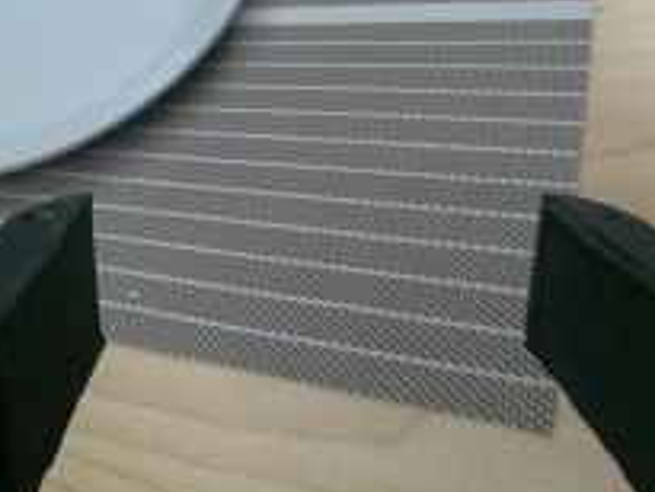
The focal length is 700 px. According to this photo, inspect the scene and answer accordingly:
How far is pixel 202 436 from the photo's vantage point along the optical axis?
0.194 meters

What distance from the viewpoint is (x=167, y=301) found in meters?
0.222

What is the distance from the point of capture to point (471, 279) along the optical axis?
0.667ft

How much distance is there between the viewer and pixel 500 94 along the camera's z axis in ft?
0.787

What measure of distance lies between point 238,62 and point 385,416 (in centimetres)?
16.2

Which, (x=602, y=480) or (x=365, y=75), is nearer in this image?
(x=602, y=480)

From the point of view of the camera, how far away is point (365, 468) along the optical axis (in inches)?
7.10

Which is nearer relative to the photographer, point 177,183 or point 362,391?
point 362,391

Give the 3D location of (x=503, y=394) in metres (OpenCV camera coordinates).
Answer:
(0.044, 0.037, 0.183)

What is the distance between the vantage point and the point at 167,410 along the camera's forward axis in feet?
0.659

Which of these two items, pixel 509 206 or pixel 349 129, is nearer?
pixel 509 206

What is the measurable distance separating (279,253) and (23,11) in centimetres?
21.8

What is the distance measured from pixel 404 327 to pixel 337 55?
0.122 metres

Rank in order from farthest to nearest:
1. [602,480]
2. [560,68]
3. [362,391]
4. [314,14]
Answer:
[314,14], [560,68], [362,391], [602,480]

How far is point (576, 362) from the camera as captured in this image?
0.096 metres

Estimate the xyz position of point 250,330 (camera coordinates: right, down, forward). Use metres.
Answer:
(-0.023, 0.025, 0.209)

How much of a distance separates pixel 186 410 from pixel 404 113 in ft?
0.406

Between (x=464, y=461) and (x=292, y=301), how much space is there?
67 mm

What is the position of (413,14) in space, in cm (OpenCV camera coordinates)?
(3.4, -9.2, 27.4)

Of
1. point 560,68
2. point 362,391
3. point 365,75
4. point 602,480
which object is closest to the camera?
point 602,480

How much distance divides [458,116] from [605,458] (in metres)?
0.117

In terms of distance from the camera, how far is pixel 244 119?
0.261 m

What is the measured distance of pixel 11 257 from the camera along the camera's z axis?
0.079m
